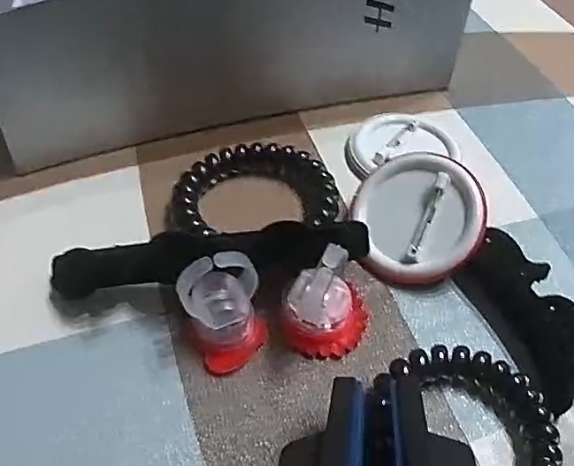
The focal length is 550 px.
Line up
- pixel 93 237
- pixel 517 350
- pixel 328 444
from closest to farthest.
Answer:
pixel 328 444
pixel 517 350
pixel 93 237

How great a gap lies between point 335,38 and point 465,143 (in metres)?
0.06

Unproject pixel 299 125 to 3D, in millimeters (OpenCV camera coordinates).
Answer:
(4, -41, 205)

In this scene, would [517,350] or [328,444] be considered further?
[517,350]

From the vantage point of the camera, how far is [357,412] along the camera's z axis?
100mm

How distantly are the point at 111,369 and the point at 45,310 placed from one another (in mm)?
30

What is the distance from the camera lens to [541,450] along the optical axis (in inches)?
4.64

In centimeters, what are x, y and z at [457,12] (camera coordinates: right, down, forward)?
(6.4, -8.8, 19.5)

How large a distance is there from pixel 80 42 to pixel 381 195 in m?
0.11

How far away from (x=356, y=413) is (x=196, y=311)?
52mm

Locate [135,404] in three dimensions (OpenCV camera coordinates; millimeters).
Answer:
(-40, 43, 132)

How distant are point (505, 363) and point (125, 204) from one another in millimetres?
128

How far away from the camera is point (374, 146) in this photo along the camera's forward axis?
0.633 ft

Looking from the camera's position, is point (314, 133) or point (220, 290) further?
point (314, 133)

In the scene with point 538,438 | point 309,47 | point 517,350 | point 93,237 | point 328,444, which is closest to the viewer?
point 328,444

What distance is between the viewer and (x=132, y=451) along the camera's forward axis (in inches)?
4.86

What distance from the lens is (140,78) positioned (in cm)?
17.6

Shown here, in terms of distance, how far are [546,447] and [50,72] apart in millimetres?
183

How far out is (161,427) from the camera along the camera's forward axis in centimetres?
12.8

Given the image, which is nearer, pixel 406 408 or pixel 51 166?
pixel 406 408

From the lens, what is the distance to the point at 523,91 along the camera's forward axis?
229mm

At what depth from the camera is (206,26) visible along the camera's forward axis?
170 millimetres

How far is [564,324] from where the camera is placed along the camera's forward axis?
0.450 ft
